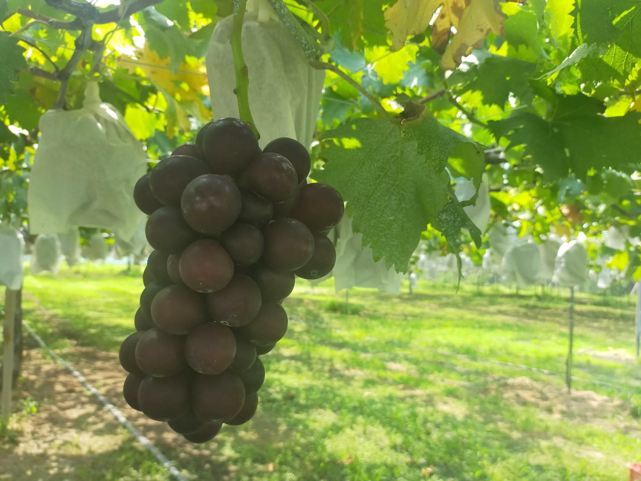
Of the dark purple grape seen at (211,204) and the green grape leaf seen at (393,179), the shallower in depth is the dark purple grape.
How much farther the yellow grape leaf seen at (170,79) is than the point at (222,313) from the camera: 49 centimetres.
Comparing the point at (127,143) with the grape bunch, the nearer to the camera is the grape bunch.
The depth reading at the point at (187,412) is 38 centimetres.
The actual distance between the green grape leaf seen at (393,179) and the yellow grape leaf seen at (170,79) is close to 46 centimetres.
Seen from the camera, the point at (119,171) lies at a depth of 61 centimetres.
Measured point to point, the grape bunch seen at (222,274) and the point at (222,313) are 2 centimetres apart.
